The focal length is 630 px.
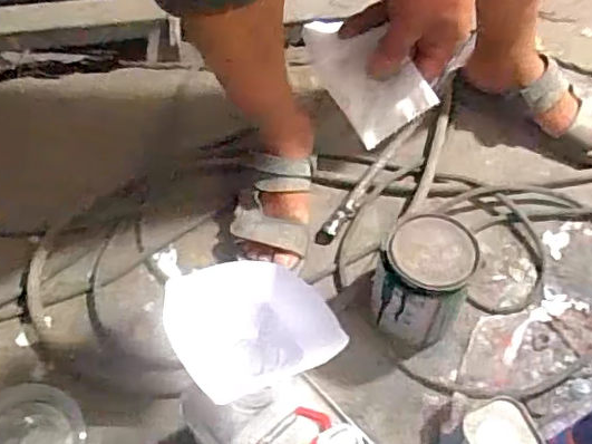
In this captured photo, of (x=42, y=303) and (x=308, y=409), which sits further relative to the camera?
(x=42, y=303)

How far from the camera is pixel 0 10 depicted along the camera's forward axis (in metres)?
1.108

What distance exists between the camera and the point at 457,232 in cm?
71.2

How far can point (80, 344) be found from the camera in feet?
2.566

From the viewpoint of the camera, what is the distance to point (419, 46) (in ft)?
1.552

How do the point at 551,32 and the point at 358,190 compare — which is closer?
the point at 358,190

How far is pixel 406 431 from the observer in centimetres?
72.2

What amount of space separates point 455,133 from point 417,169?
0.087 meters

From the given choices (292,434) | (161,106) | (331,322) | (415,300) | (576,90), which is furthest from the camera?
(161,106)

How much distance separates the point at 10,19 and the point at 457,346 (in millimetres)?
918

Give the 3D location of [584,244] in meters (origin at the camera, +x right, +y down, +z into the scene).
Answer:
(0.380, 0.030, 0.829)

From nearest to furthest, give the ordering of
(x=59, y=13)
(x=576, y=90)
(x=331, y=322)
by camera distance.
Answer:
(x=331, y=322) → (x=576, y=90) → (x=59, y=13)

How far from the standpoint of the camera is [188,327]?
0.498 metres

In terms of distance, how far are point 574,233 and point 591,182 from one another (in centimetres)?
8.9

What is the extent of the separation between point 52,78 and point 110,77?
4.10 inches

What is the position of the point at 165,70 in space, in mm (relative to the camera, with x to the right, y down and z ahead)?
(-206, -239, 1006)

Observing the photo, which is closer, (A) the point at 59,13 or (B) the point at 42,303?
(B) the point at 42,303

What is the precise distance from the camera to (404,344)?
0.768 meters

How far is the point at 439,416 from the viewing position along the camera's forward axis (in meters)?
0.720

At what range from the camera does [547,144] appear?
0.894 m

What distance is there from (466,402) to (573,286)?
222mm

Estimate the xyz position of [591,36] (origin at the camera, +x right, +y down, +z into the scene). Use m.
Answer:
(0.471, -0.296, 1.003)

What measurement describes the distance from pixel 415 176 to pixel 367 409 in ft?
1.078
